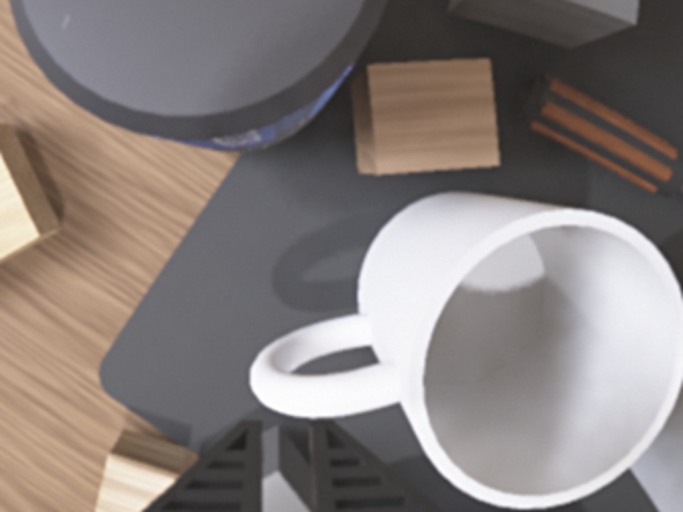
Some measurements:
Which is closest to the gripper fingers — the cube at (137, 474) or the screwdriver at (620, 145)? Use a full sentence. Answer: Measured against the cube at (137, 474) and the screwdriver at (620, 145), the gripper tips sit closer to the cube.
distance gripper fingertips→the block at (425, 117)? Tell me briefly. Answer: The block at (425, 117) lies roughly 4in from the fingertips.
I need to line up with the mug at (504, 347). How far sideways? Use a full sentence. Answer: Relative to the jaws, the side-to-side position of the mug at (504, 347) is 3in right.
